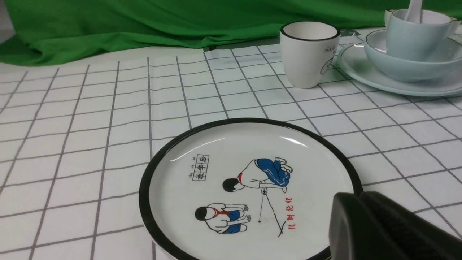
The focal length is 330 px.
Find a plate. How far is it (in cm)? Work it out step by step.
Location: (243, 180)
Opposite edges: (139, 189), (362, 189)
Apparent size = 362 - 139 = 223 px
Physical size: about 19.7 cm
Depth = focal length * physical size / apparent size = 330 * 19.7 / 223 = 29.2 cm
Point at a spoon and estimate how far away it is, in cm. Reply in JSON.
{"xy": [413, 17], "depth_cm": 43.3}
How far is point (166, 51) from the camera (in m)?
0.608
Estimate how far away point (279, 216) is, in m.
0.283
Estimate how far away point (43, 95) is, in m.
0.479
